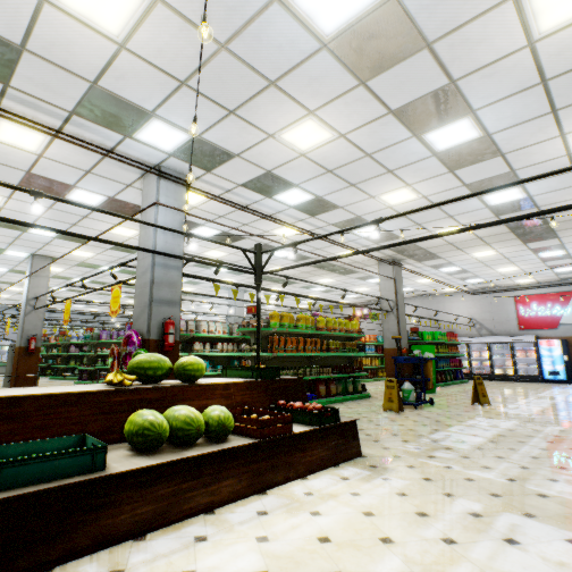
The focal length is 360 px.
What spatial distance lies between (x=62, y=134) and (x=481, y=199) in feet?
30.0

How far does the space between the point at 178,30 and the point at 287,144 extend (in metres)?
2.79

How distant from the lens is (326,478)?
4.02 m

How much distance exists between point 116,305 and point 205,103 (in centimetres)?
500

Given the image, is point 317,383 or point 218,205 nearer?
point 218,205

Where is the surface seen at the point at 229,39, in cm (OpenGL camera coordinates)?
(-69, 298, -424)

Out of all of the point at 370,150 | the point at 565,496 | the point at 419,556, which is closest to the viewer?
the point at 419,556

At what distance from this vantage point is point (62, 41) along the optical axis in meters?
4.10

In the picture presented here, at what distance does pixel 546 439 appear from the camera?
618cm

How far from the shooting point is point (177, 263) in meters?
7.03

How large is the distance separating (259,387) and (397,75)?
15.2 ft

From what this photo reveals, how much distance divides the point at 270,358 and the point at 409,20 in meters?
6.93

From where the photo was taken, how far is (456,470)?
4437mm

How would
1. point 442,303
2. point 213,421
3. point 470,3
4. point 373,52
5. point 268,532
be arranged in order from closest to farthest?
point 268,532 < point 213,421 < point 470,3 < point 373,52 < point 442,303

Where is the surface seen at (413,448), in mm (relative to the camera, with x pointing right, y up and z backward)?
(1776, -2296, -5393)

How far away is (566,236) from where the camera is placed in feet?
40.5

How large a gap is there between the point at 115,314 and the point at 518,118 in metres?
8.55

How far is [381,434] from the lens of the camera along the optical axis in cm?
634

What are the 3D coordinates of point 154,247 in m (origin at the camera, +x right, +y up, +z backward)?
(-2.53, 0.73, -6.75)

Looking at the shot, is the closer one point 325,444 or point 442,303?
point 325,444

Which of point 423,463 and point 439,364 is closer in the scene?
point 423,463

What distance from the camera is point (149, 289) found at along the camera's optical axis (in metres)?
6.57

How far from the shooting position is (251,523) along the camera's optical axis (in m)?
2.89
